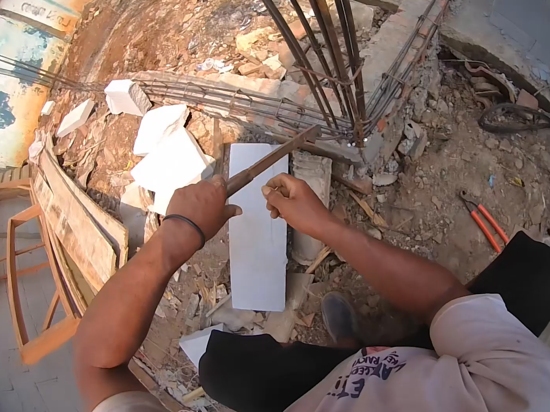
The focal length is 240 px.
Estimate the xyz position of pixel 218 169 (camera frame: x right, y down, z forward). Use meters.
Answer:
(-0.221, -0.142, 0.915)

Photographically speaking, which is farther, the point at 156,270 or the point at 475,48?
the point at 475,48

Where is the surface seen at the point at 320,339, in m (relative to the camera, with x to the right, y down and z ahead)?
(0.143, 0.445, 0.704)

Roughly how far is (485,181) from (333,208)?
55.2 centimetres

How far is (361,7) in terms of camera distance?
0.64m

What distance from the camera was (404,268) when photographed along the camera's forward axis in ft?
0.99

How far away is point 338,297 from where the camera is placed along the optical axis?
2.183 feet

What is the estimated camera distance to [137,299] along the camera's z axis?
0.23m

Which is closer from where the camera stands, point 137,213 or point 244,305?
point 244,305

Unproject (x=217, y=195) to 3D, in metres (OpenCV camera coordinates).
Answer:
(-0.084, -0.016, 0.348)

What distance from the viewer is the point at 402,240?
63.4cm

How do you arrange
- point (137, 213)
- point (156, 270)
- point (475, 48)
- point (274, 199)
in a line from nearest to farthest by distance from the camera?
point (156, 270), point (274, 199), point (475, 48), point (137, 213)

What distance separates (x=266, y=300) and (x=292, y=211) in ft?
1.81

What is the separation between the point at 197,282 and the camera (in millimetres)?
1000

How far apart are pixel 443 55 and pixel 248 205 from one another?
97.5 cm

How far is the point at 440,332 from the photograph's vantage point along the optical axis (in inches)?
8.49

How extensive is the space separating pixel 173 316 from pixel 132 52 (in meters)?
1.64

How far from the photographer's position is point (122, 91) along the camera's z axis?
826mm

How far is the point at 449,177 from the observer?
57.8 centimetres

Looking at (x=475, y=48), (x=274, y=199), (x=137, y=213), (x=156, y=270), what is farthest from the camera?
(x=137, y=213)

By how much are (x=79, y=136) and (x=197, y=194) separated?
6.169 feet

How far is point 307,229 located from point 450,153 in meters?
0.56
